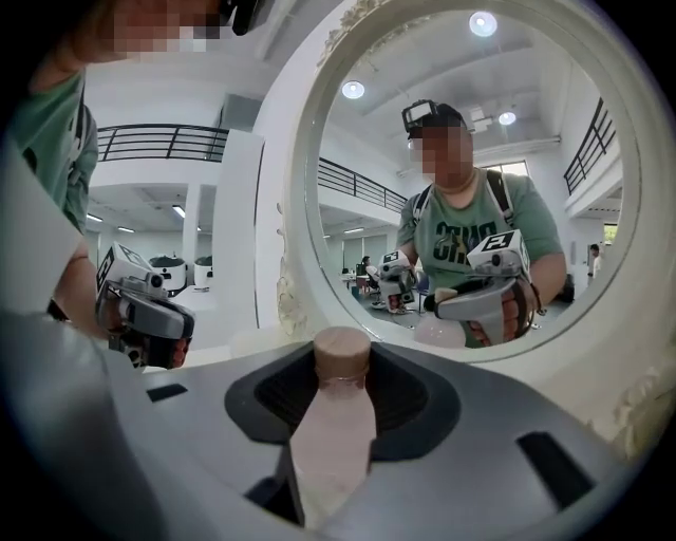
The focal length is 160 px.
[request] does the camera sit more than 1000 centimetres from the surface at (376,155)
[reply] no
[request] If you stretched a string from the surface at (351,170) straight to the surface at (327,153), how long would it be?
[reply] about 77 centimetres
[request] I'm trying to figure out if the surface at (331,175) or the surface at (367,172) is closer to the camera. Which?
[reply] the surface at (331,175)
